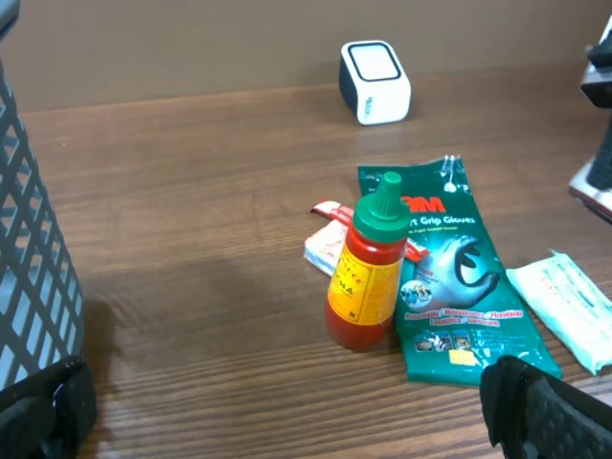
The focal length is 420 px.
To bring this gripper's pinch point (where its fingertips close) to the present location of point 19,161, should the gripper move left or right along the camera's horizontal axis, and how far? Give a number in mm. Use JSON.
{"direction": "left", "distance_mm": 181}

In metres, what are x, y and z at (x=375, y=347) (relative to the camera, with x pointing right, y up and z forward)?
(0.064, -0.110, 0.388)

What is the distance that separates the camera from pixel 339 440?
0.329m

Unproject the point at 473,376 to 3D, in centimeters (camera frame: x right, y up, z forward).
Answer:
(14.4, -12.6, 35.6)

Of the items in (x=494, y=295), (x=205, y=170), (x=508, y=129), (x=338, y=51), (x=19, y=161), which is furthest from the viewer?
(x=338, y=51)

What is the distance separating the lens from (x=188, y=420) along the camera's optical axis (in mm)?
334

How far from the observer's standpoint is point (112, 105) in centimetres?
68.0

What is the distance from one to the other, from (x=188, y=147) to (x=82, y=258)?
0.230m

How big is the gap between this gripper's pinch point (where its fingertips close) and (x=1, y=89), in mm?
254

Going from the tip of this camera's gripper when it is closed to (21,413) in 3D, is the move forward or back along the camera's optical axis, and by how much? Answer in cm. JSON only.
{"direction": "back", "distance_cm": 2.5}

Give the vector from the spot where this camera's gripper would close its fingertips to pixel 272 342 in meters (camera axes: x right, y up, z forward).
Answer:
(-0.028, -0.072, 0.291)

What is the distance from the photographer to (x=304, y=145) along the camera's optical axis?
61.6 cm

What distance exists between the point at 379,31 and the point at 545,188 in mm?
382

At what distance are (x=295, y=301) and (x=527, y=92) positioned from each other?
0.629 meters

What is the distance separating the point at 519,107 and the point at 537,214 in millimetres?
285

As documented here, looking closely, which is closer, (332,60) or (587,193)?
(587,193)

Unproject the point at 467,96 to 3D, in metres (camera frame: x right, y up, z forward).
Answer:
(0.287, 0.238, 0.744)

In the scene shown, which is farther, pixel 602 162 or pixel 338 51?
pixel 338 51

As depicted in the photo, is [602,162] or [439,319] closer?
[602,162]

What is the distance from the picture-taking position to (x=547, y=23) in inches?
31.24

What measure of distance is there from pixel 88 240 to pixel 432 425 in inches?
15.93

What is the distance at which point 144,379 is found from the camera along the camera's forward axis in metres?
0.356

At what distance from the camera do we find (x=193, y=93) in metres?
0.714

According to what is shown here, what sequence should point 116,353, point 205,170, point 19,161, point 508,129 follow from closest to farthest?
point 19,161 < point 116,353 < point 205,170 < point 508,129

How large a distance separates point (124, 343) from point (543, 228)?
49.0cm

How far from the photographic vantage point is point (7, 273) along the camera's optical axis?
0.792 ft

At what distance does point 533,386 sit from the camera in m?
0.082
